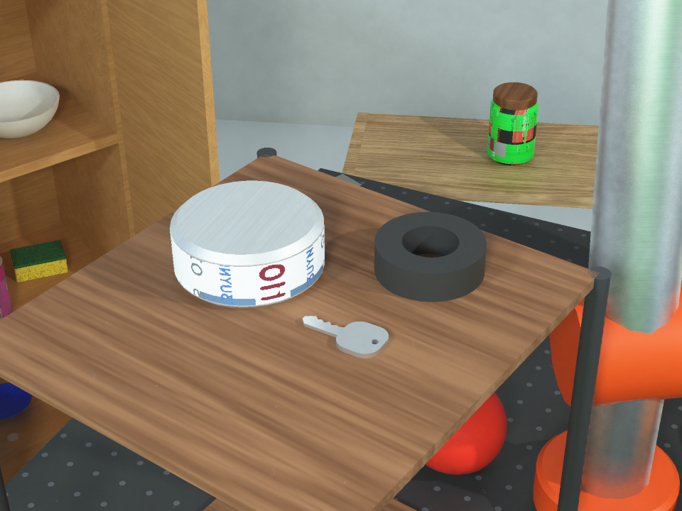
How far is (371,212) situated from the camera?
2.406 ft

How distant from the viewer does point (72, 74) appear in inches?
78.15

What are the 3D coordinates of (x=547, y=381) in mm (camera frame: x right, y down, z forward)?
(172, 105, 1008)

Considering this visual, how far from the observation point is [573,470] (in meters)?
0.75

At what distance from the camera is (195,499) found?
0.90 meters

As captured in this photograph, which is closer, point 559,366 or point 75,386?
point 75,386

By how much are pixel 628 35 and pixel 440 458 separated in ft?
1.14

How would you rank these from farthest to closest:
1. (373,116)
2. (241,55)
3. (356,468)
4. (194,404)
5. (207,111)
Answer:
(241,55), (373,116), (207,111), (194,404), (356,468)

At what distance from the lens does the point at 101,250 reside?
2165 mm

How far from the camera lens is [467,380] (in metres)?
0.60

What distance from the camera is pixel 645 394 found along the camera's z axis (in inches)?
30.94

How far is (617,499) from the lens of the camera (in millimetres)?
847

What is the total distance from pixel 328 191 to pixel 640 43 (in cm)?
20.7

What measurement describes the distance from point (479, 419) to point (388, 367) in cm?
28.6

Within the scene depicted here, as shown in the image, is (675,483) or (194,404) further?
(675,483)

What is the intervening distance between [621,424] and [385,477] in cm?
31.2

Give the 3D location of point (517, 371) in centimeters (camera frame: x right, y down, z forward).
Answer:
(14.9, 9.8, 101.9)
